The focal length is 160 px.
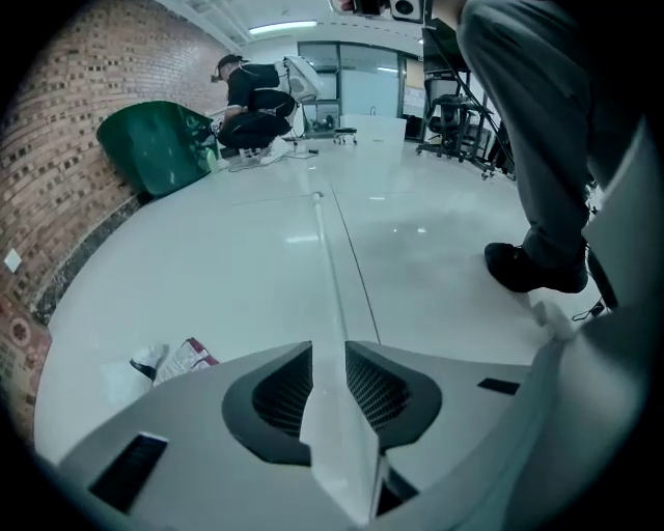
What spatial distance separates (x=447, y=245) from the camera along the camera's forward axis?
0.956ft

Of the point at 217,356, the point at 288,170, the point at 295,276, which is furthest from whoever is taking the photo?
the point at 288,170

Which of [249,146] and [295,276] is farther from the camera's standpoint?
[249,146]

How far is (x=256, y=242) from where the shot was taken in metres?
0.32

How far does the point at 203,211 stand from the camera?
0.49 meters

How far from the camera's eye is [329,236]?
323 mm

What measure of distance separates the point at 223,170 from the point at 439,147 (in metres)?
2.06

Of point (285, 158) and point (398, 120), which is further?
point (398, 120)

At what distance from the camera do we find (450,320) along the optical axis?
0.18 m

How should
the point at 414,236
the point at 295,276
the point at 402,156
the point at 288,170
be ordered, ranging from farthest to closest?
the point at 402,156 > the point at 288,170 > the point at 414,236 > the point at 295,276

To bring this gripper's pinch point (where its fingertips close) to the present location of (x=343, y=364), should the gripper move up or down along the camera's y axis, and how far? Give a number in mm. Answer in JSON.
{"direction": "down", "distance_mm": 68}

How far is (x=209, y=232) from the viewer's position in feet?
1.21

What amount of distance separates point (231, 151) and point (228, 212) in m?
2.59

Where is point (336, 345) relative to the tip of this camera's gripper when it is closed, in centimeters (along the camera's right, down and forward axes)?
(0.4, 5.2, 6.3)

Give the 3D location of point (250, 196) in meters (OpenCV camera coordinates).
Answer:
(-0.284, -0.232, 0.532)

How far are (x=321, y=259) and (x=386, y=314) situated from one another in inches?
5.57

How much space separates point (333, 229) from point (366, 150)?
131.4 centimetres

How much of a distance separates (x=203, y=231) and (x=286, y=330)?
0.39 m

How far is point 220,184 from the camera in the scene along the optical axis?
0.77 metres

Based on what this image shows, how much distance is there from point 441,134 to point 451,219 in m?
1.69

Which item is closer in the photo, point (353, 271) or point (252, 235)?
point (353, 271)

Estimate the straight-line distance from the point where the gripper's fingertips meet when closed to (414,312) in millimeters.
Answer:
146

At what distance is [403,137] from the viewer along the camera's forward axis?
2288 millimetres

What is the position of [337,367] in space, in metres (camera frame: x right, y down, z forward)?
(0.013, 0.124, 0.155)

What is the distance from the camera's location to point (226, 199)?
542mm

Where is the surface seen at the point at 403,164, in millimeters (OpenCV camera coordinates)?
(486, -597, 847)

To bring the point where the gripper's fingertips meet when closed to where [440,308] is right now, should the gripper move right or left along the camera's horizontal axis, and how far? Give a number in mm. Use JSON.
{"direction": "right", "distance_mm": 160}
